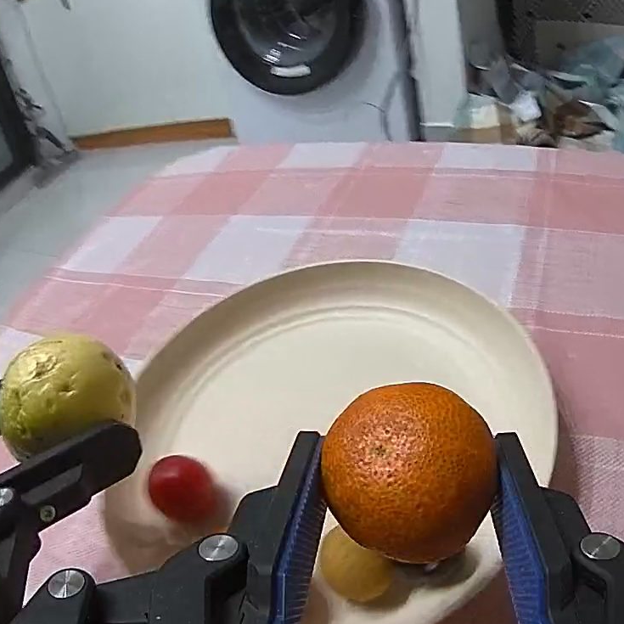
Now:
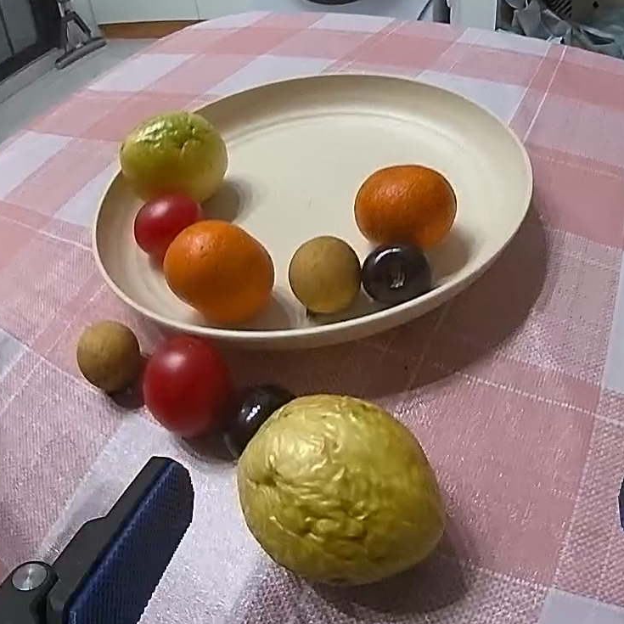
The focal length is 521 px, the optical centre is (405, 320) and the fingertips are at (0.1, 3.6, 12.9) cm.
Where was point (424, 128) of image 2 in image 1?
[425, 321]
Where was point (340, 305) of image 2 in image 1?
[378, 594]
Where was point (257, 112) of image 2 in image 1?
[240, 321]
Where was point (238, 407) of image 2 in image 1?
out of view
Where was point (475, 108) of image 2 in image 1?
[475, 296]
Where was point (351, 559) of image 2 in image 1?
out of view
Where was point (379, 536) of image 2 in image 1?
out of view
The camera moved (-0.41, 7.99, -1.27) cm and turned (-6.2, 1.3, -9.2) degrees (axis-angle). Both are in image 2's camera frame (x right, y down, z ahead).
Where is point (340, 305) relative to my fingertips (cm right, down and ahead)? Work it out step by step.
Same point in image 1: (378, 594)
Lens distortion: too large to triangulate
Depth ≈ 18.6 cm
Right of the camera = (x - centre x) * depth / focal length = (340 - 405) * 18.6 / 521 = -2.3 cm
Down from the camera = (y - centre y) * depth / focal length = (305 - 320) * 18.6 / 521 = -0.5 cm
Offset = (right, down, depth) - fingertips = (-2.3, -0.5, 18.6) - (0.1, 3.6, 12.9) = (-2.4, -4.1, 5.7) cm
Between the fingers? no
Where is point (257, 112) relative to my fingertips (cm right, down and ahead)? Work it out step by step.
Same point in image 1: (240, 321)
Lens distortion: too large to triangulate
Depth ≈ 28.7 cm
Right of the camera ≈ -8.9 cm
Down from the camera ≈ -12.5 cm
Offset = (right, down, depth) - fingertips = (-8.9, -12.5, 28.7) - (0.1, 3.6, 12.9) = (-9.0, -16.1, 15.8) cm
Between the fingers? no
